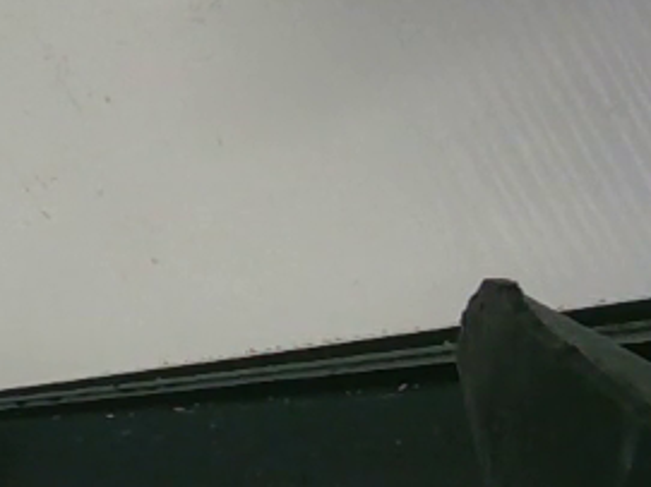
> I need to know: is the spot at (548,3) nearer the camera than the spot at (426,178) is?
yes
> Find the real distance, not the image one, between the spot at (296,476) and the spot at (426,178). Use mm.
~147 millimetres
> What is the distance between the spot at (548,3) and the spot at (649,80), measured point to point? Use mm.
~26 millimetres
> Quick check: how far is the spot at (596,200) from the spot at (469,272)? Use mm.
~43 millimetres
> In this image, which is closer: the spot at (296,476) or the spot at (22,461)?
the spot at (296,476)
